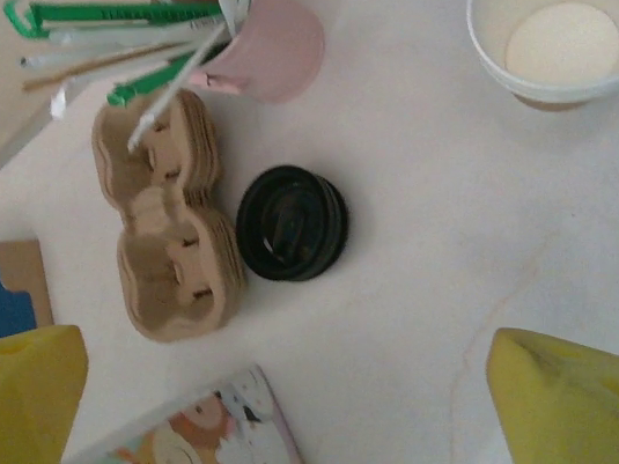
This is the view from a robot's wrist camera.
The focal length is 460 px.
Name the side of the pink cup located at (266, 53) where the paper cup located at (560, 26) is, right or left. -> Right.
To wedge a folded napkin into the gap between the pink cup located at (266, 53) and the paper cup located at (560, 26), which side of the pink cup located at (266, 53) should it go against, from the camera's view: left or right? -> Right.
